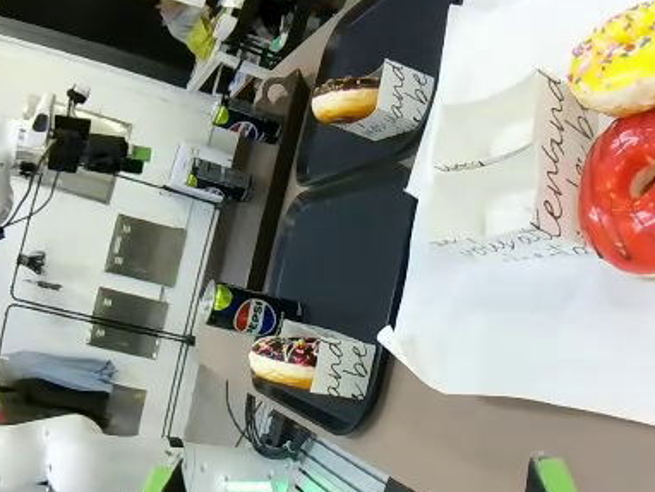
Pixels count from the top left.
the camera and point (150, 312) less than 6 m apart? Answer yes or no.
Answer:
Yes
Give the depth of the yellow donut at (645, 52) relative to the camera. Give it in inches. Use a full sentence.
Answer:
Looking through the camera, the yellow donut at (645, 52) is about 10.6 in away.
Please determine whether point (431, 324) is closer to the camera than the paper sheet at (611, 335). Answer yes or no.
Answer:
No
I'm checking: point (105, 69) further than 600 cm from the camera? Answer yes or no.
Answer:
No
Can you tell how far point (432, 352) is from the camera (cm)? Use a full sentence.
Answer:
The range from the camera to point (432, 352) is 42.6 cm.
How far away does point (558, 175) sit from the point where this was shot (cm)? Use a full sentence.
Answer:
The depth of point (558, 175) is 33.2 cm.
